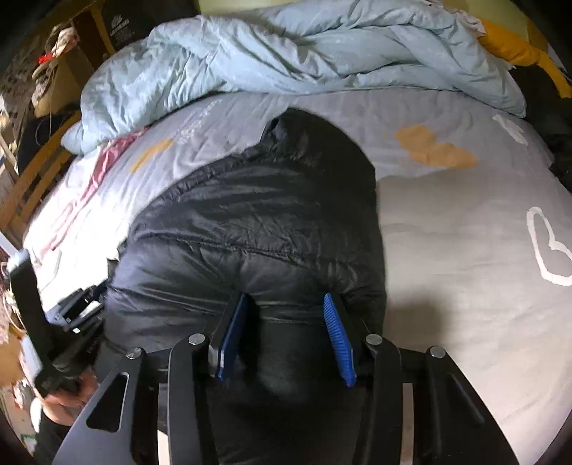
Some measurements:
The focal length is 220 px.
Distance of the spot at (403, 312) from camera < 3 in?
No
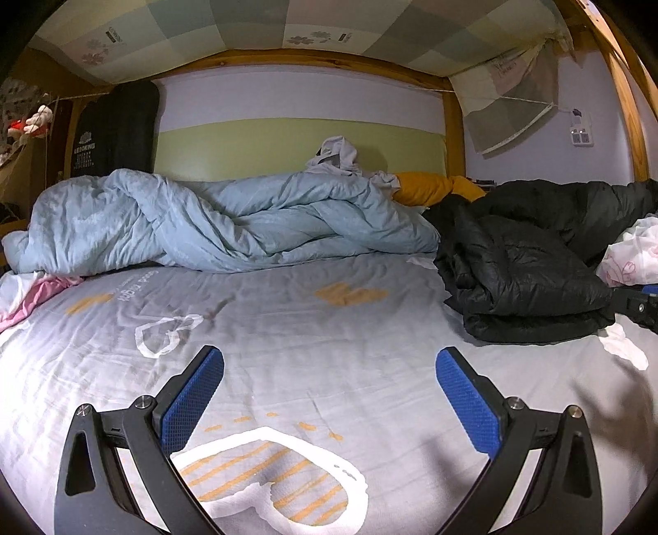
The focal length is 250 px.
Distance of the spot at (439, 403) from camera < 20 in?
Yes
